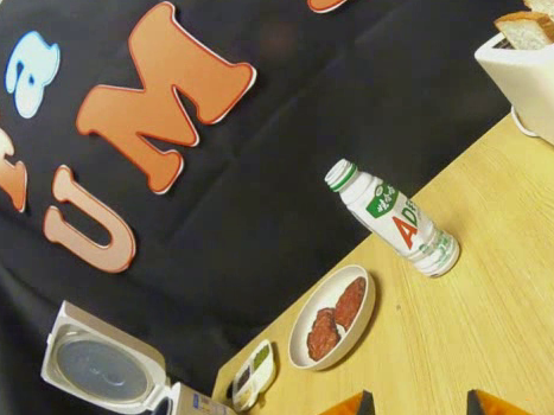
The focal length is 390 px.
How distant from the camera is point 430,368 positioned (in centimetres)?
32.3

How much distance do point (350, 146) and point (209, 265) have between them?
47.8 centimetres

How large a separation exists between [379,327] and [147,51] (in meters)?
0.720

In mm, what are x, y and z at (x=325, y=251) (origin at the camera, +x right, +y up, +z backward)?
(108, -113, -838)

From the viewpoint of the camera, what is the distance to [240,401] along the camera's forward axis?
665mm

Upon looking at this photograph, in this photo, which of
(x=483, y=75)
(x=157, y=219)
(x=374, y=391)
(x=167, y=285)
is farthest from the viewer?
(x=167, y=285)

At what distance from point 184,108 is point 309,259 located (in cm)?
46.6

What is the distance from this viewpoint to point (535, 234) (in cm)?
31.3

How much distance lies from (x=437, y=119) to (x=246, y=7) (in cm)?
44.6

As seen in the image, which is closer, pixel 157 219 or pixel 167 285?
pixel 157 219

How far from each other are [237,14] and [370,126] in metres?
0.364

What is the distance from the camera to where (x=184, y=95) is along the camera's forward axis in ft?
2.376

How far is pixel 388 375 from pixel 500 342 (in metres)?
0.154

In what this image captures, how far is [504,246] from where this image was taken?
0.346 metres

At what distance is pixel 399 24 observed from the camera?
0.580m

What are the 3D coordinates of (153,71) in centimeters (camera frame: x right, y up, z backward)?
(-27.9, 30.8, -71.0)

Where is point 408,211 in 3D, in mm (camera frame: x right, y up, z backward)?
(144, -5, -394)

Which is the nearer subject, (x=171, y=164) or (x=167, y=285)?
(x=171, y=164)

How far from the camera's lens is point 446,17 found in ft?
1.807

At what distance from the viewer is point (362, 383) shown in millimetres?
406

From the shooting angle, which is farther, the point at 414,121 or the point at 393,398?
the point at 414,121

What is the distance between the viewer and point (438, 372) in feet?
1.010

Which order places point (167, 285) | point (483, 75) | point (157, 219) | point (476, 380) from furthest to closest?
1. point (167, 285)
2. point (157, 219)
3. point (483, 75)
4. point (476, 380)
